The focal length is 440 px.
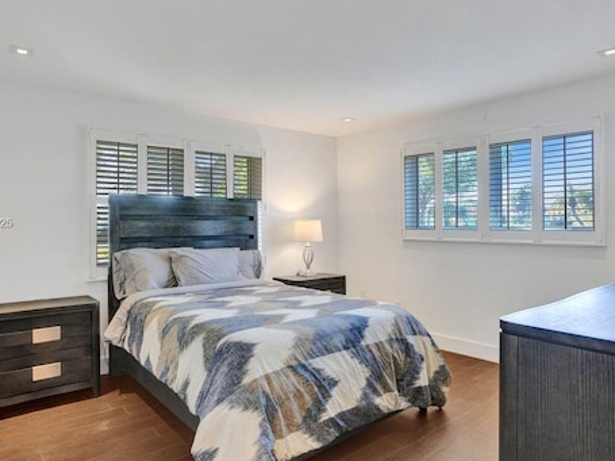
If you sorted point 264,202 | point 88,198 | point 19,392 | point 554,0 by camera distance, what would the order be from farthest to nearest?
1. point 264,202
2. point 88,198
3. point 19,392
4. point 554,0

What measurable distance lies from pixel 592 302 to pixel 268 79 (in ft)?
9.12

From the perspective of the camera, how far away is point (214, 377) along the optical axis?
2.17 m

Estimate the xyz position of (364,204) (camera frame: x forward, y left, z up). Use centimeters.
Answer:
(530, -67, 31)

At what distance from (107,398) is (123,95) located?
2.48m

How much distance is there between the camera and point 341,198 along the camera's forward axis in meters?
5.59

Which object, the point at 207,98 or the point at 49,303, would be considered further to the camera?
the point at 207,98

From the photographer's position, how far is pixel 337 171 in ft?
18.5

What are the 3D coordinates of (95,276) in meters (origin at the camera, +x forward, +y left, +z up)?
(3.64, 1.82, -0.39)

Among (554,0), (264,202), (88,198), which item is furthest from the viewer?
(264,202)

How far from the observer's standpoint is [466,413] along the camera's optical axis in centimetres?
307

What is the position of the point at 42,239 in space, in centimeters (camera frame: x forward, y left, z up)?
(342, 215, -8)

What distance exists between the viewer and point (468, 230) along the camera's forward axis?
4.36 meters

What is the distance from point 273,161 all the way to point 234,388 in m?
3.30

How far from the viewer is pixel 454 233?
175 inches

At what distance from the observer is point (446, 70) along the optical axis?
3309 millimetres

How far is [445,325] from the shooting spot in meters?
4.56

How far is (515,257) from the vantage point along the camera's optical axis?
13.3 feet

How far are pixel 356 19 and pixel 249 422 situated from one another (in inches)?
84.9

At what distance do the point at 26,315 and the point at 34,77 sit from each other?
1786 millimetres

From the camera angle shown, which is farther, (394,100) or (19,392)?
(394,100)

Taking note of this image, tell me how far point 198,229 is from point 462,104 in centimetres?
280

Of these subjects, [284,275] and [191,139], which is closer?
[191,139]
